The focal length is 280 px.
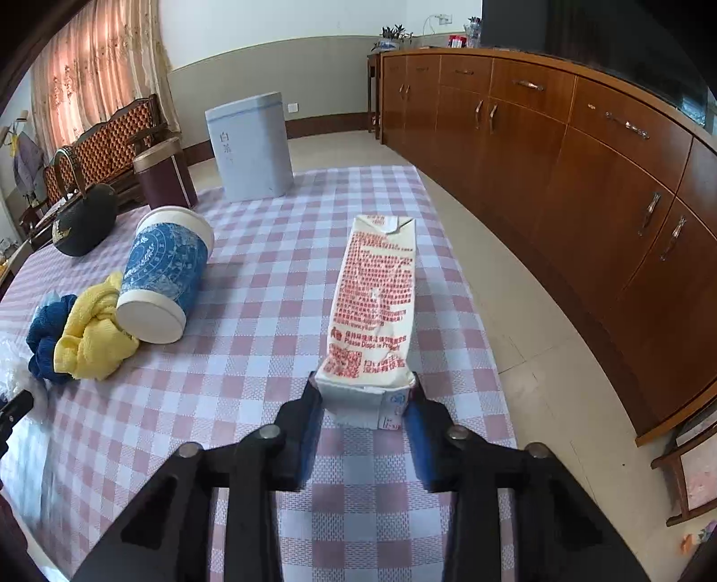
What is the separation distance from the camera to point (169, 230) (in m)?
0.15

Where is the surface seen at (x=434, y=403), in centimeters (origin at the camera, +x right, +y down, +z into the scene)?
(2.7, 3.5, 9.6)

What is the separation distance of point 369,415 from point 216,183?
1909 mm

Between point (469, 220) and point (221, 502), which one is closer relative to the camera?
point (221, 502)

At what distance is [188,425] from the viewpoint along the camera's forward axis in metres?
0.12

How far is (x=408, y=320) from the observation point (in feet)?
0.36

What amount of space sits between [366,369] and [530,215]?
3.170 ft

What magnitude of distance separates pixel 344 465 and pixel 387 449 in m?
0.02

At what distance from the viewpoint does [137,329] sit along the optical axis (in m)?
0.14

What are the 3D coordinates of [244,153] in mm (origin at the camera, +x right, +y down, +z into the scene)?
(-129, -171, 249)

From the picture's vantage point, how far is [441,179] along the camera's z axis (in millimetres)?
1285

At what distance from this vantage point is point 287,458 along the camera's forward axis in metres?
0.07

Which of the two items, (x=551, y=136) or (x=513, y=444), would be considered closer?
(x=513, y=444)

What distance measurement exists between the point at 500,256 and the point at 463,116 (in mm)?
638

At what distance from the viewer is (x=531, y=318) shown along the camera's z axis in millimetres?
741

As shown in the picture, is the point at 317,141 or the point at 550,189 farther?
the point at 317,141

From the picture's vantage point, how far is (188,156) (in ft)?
6.06

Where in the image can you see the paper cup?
(164, 278)
